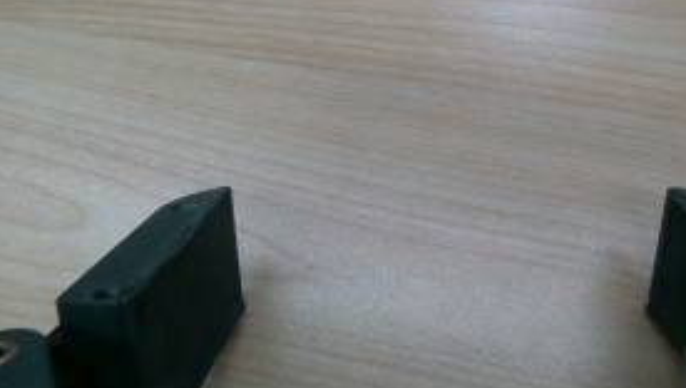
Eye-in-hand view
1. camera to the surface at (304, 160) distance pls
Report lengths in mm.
about 121mm
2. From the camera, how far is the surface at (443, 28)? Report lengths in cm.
about 13.6cm
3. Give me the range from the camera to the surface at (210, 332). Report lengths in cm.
about 8.1cm
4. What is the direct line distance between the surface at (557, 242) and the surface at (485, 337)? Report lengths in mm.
about 25mm
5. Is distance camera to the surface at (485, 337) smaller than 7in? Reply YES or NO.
YES
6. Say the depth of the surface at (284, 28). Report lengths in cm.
about 14.0cm
